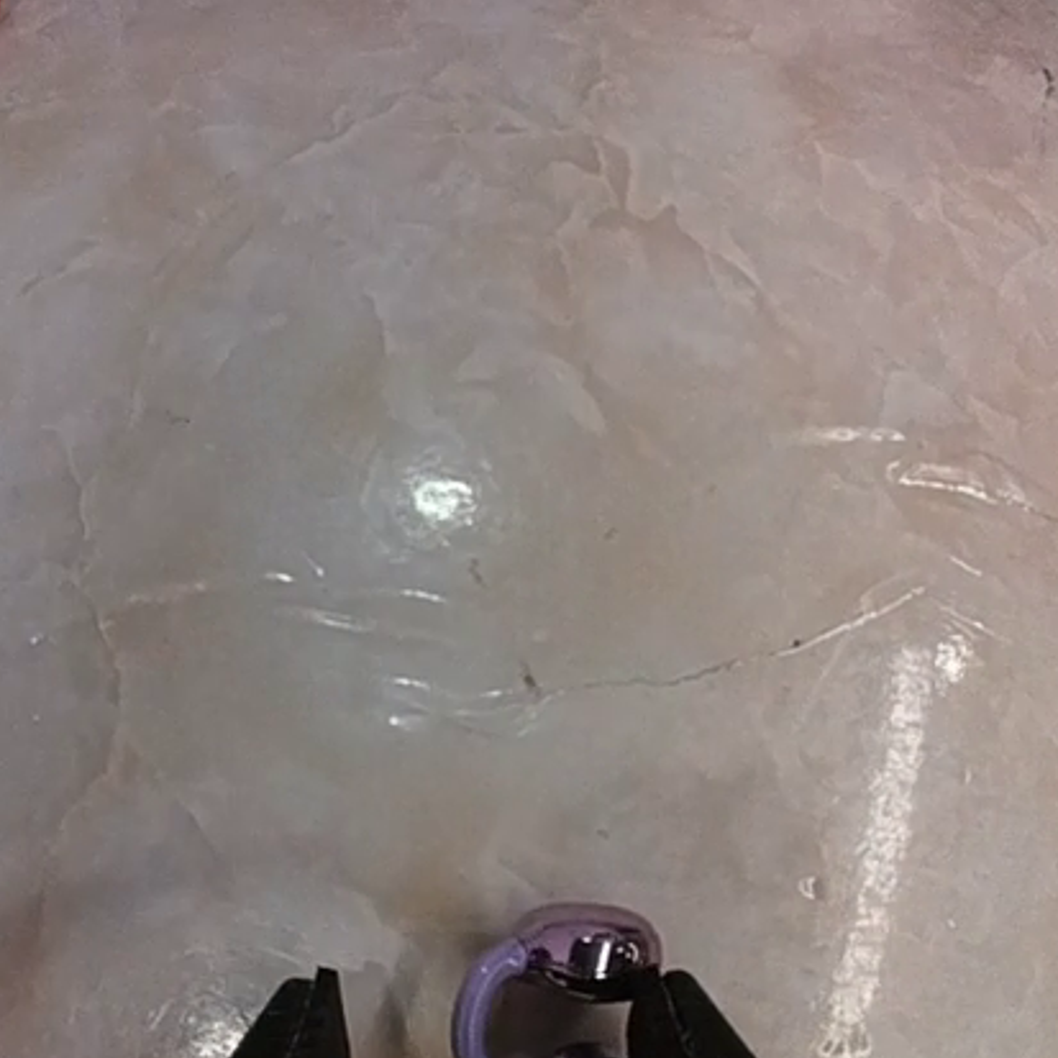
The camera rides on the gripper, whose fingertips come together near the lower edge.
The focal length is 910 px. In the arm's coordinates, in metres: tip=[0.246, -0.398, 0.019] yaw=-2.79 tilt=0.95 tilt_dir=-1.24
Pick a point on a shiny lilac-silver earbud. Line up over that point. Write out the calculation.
Shiny lilac-silver earbud: pixel (582, 949)
Going straight down, the gripper lands at: (484, 1012)
Error right in the picture: about 0.011 m
Error up in the picture: about 0.007 m
Picture right, in the arm's axes = (cos(yaw), sin(yaw)) = (cos(-2.79), sin(-2.79)) = (-0.939, -0.344)
Picture up, in the arm's axes = (-sin(yaw), cos(yaw)) = (0.344, -0.939)
Move = error right * picture right + error up * picture up = 0.011 * (-0.939, -0.344) + 0.007 * (0.344, -0.939) = (-0.008, -0.010) m
Target = tip + move = (0.246, -0.398) + (-0.008, -0.010) = (0.238, -0.408) m
Distance to move = sqrt((-0.008)^2 + (-0.010)^2) = 0.013 m
Lined up to begin with (within 0.02 m)? 0.013 < 0.02, so yes
